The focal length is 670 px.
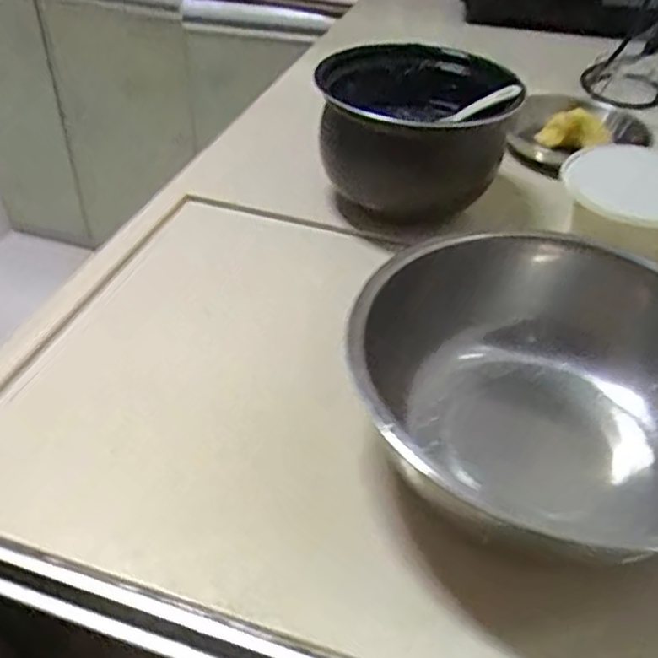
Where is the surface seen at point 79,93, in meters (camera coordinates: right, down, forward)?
(-0.658, -0.622, 1.760)

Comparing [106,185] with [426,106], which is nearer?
[426,106]

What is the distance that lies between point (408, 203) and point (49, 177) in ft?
5.285

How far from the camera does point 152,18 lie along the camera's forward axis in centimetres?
161.6

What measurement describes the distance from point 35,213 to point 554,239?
1.918 meters

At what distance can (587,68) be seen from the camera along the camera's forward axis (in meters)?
1.051

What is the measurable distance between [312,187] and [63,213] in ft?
2.899

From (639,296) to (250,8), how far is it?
51.89 inches

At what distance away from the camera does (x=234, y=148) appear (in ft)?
5.141

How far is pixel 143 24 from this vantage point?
5.367 ft

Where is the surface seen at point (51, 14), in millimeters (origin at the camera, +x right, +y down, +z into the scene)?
(-703, -795, 1687)

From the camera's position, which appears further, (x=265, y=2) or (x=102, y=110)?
(x=102, y=110)

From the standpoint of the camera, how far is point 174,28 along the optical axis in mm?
1592

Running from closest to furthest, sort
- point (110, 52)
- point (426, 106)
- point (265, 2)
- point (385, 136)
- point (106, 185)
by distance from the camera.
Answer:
point (385, 136), point (426, 106), point (265, 2), point (110, 52), point (106, 185)

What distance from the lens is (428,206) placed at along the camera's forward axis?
27.23 inches

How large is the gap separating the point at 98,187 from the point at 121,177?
11.0 cm

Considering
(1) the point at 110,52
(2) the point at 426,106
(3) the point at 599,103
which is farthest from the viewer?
(1) the point at 110,52

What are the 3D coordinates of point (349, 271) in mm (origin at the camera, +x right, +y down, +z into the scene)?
(22, -61, 700)

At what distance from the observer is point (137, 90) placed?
5.587 feet

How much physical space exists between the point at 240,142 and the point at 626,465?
1.276 meters

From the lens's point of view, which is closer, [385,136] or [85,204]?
[385,136]

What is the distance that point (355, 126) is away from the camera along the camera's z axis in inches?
25.37

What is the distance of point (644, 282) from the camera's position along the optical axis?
505mm
